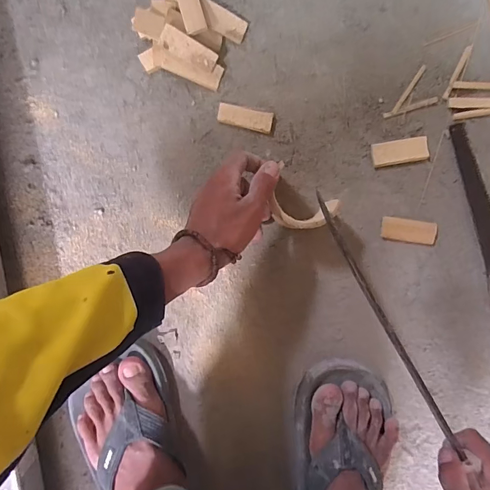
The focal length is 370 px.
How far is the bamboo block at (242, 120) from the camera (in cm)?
41.9
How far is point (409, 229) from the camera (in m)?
0.433
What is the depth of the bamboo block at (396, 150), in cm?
42.9
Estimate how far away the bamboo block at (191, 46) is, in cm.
39.2
